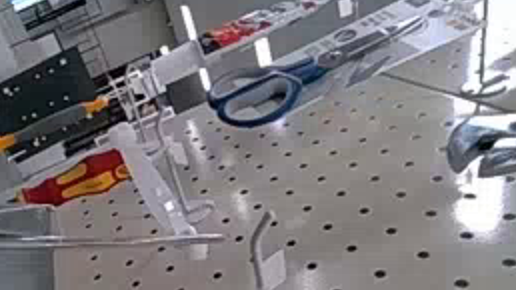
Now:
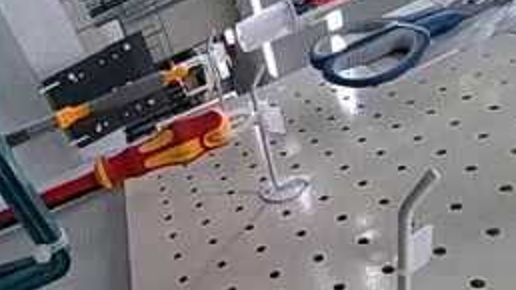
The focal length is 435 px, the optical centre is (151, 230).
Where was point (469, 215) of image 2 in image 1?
[336, 234]
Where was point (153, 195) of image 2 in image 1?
[76, 219]
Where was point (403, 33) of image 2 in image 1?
[280, 80]
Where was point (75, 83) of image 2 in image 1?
[10, 97]
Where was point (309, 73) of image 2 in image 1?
hidden
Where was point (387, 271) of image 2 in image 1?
hidden
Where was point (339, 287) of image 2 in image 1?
out of view
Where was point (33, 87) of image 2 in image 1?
out of view
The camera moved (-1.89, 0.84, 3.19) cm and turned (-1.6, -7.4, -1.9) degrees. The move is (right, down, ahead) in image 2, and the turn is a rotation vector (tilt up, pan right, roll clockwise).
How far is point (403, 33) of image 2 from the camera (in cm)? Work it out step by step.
Same point in image 1: (280, 80)
Lens distortion: small
With the camera's turn undone = (280, 80) rotated by (1.6, 7.4, 1.9) degrees = (351, 64)
Shift in x = 351 − 403 = -52 px
Pixels from centre = 351 − 151 = 200 px
Depth = (focal length × move right − pixels from centre × move ahead) / shift = (435 × (-1.89) − 200 × 3.19) / (-52) = (-822.15 − 638) / (-52) = -1460.15 / (-52) = 28.1 cm
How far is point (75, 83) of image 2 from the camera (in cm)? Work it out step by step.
Same point in image 1: (10, 97)
Lens distortion: small
With the camera's turn undone = (10, 97) rotated by (1.6, 7.4, 1.9) degrees = (73, 84)
Shift in x = 73 − 75 = -2 px, too small to triangulate
Depth by eye ≈ 425.6 cm
